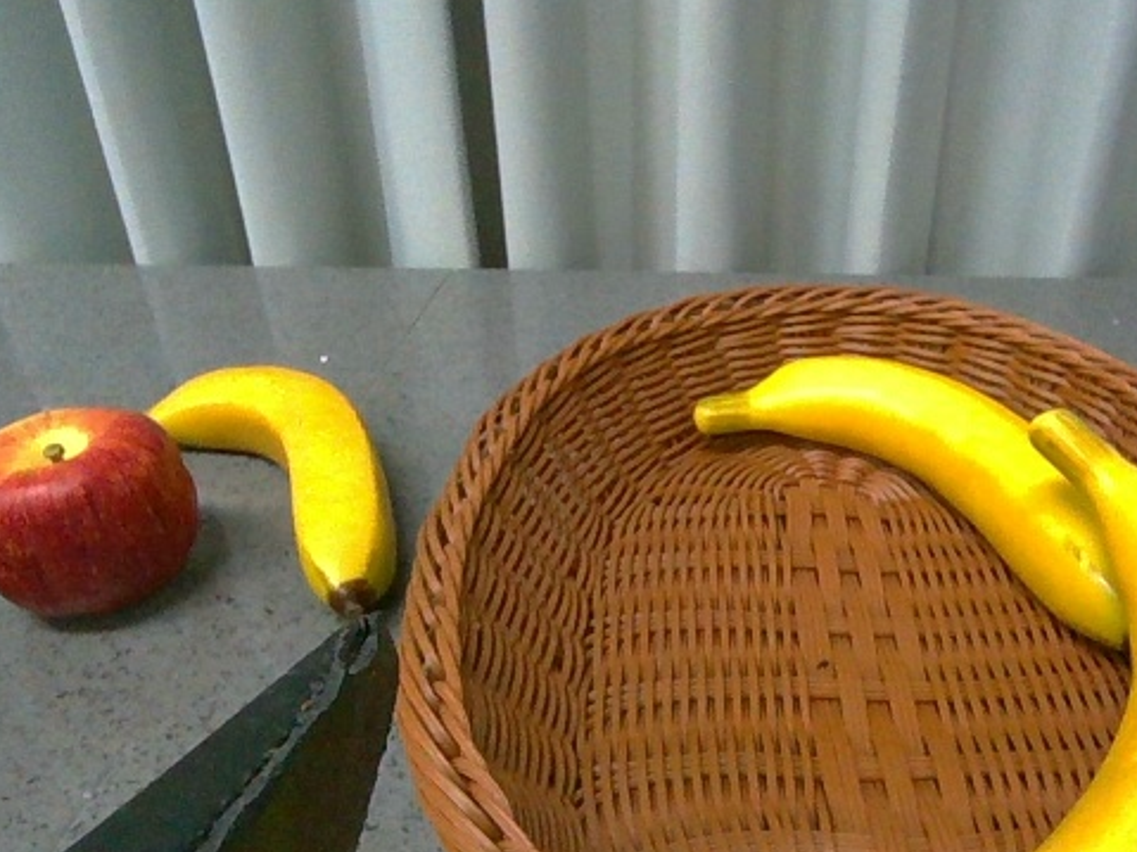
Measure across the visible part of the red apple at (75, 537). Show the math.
Actual size ≈ 7.1 cm
Edge pixels: (75, 409), (75, 615)
Size in pixels = 615 − 409 = 206 px
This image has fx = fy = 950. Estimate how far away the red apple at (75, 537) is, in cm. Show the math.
Distance from the camera = focal length × actual size / size in pixels = 950 × 7.1 / 206 = 32.7 cm
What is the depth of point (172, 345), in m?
0.524
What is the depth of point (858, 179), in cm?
61.8
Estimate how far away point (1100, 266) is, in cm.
63.5
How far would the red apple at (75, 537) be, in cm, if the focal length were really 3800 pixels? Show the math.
Distance from the camera = focal length × actual size / size in pixels = 3800 × 7.1 / 206 = 131.0 cm
